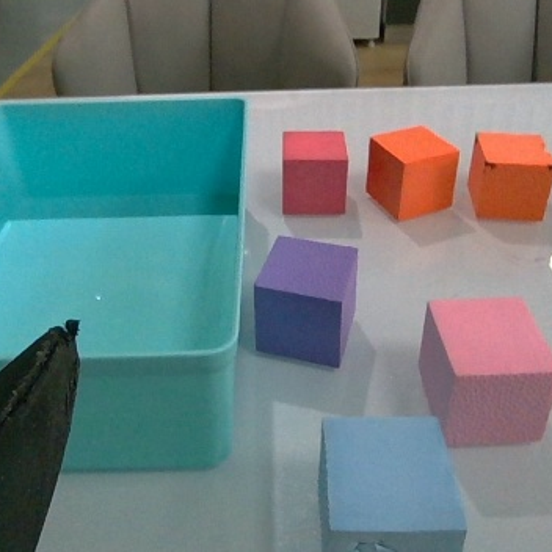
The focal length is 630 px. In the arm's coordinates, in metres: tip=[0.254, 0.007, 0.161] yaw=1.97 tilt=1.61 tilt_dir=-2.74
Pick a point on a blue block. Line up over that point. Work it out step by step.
Blue block: pixel (389, 493)
Going straight down, the gripper lands: below the image
Gap right in the image ≈ 0.055 m
Gap up in the image ≈ 0.105 m
Image right, in the arm's axes = (cos(yaw), sin(yaw)) = (cos(1.97), sin(1.97)) = (-0.389, 0.921)
Image up, in the arm's axes = (-sin(yaw), cos(yaw)) = (-0.921, -0.389)
Move = gap right × image right + gap up × image up = 0.055 × (-0.389, 0.921) + 0.105 × (-0.921, -0.389) = (-0.118, 0.010) m
Target = tip + move = (0.254, 0.007) + (-0.118, 0.010) = (0.136, 0.017) m
Distance to move = √((-0.118)² + 0.010²) = 0.118 m
Lined up already (within 0.02 m)? 0.118 ≥ 0.02, so no
